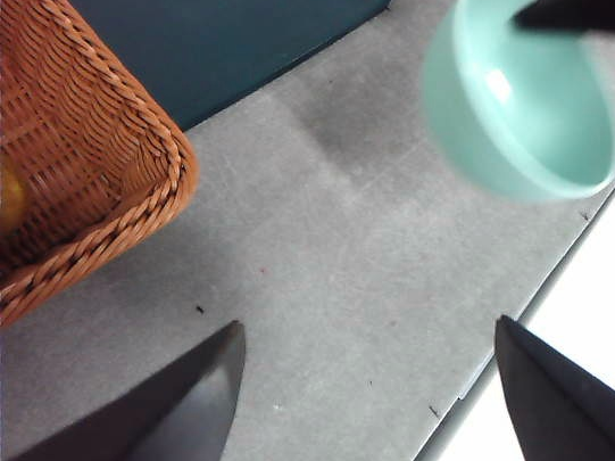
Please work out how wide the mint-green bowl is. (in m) 0.111
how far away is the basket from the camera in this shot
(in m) 0.297
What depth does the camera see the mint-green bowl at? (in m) 0.320
